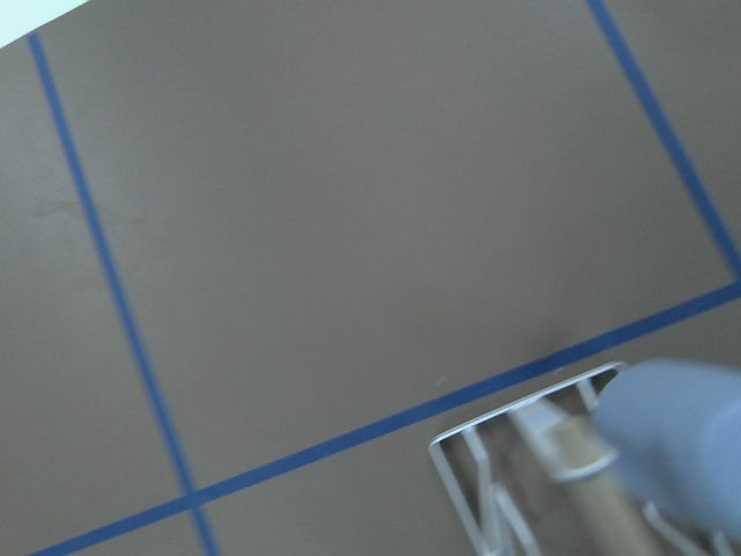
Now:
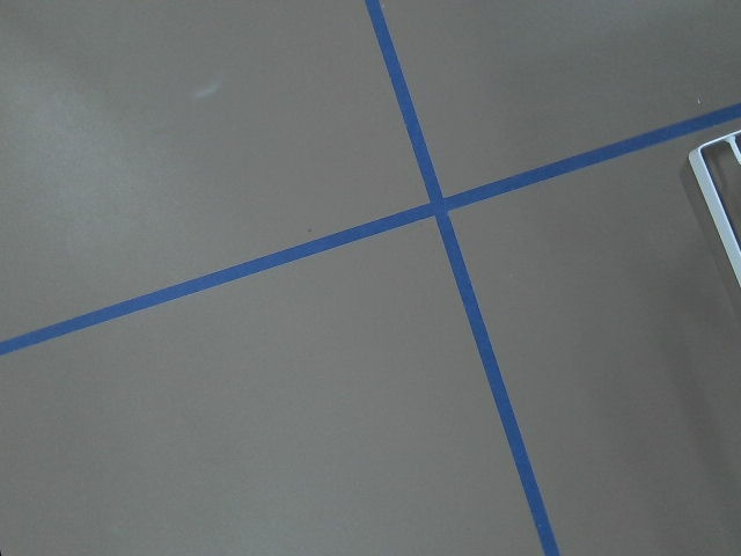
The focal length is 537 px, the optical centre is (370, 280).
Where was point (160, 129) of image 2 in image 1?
out of view
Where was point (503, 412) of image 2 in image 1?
out of view
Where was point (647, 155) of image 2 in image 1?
[390, 445]
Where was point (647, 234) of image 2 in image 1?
[394, 532]
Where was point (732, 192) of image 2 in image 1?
[477, 488]
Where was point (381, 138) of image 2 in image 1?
[137, 429]
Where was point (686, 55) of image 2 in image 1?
[424, 334]
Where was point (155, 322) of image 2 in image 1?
out of view
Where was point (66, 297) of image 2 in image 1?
out of view
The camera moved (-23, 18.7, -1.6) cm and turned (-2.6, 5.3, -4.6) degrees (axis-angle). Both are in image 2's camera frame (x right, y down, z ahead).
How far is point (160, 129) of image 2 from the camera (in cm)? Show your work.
Same point in image 1: out of view, so can't triangulate
Estimated depth ≈ 42.6 cm
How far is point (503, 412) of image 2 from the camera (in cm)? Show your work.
Same point in image 1: out of view, so can't triangulate
Estimated depth ≈ 39.0 cm
